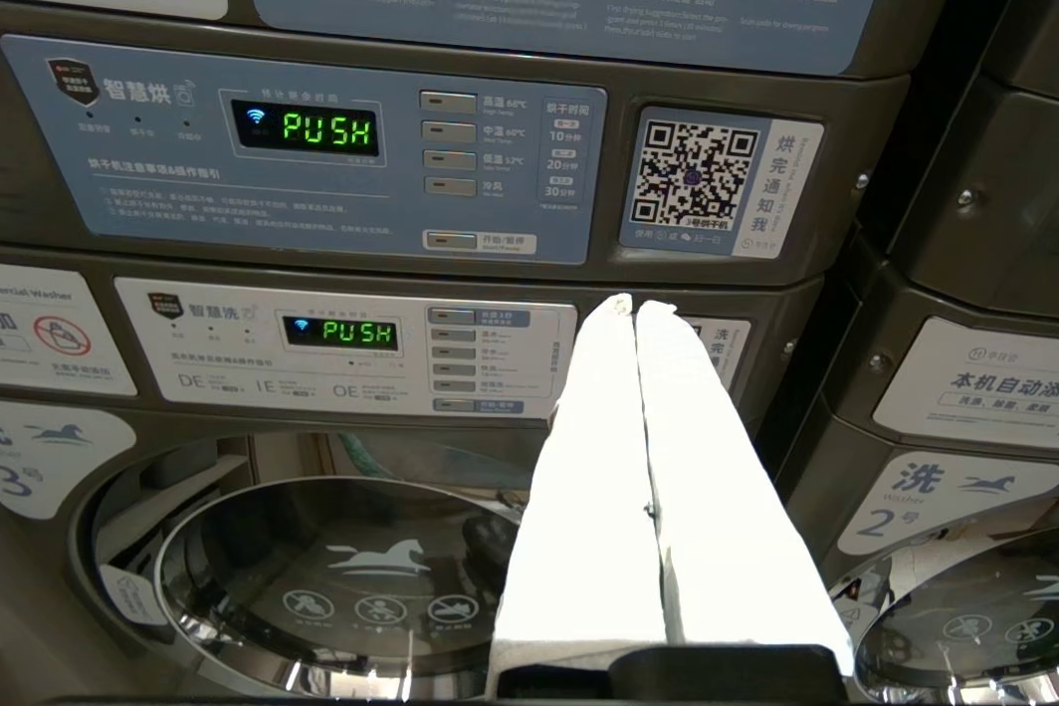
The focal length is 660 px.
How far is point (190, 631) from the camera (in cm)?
67.9
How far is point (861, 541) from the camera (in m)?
0.612
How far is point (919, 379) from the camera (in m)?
0.483
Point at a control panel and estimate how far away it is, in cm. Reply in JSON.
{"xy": [305, 149], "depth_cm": 33.6}
